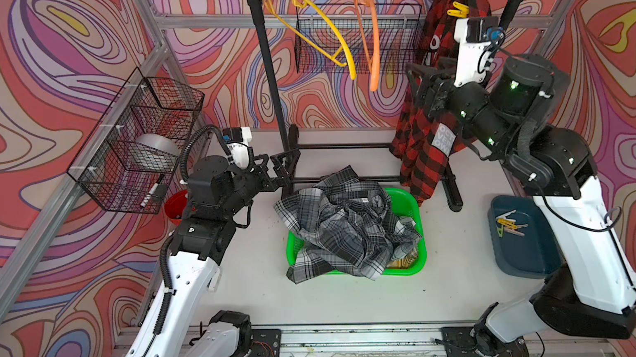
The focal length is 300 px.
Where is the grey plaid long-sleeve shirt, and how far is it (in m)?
(345, 224), 0.769 m
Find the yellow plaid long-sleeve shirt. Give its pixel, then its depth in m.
(400, 263), 0.838 m
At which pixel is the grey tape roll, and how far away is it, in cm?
(152, 149), 70.1 cm
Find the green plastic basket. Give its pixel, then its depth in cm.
(405, 203), 92.2 cm
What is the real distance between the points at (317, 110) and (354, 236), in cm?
60.3
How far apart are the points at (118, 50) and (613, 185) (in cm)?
127.2
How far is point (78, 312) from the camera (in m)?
0.645
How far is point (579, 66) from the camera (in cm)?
83.0
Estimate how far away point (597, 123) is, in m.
0.768
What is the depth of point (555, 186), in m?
0.360
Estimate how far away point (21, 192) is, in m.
0.536
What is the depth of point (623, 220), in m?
0.699
